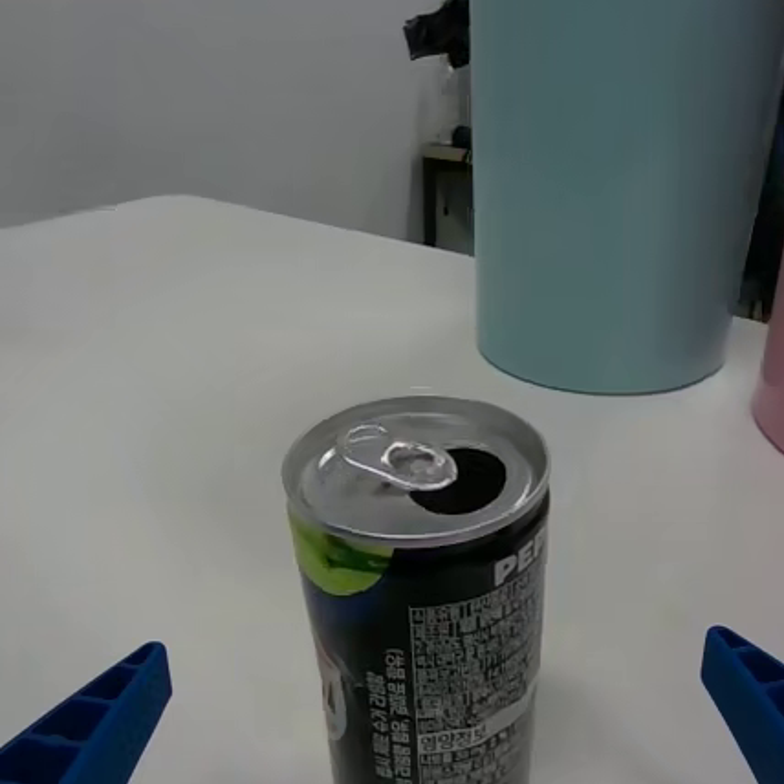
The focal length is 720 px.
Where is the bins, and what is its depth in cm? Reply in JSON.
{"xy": [643, 138], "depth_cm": 31.5}
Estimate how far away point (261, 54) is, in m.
1.435
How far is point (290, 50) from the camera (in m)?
1.478
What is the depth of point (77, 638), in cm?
24.3
